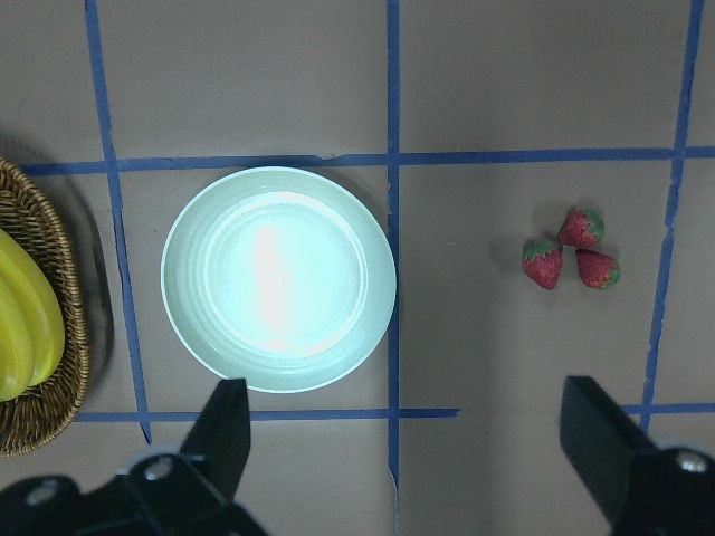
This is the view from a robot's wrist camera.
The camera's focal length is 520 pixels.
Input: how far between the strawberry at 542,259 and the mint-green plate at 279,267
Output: 22.2 centimeters
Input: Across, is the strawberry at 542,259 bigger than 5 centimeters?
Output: No
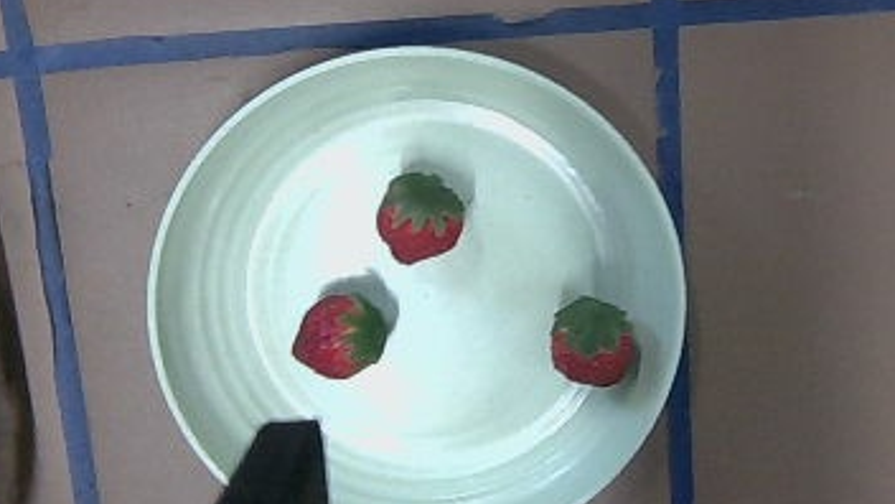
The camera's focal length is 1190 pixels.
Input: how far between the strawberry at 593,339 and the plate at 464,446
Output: 7.8 centimeters
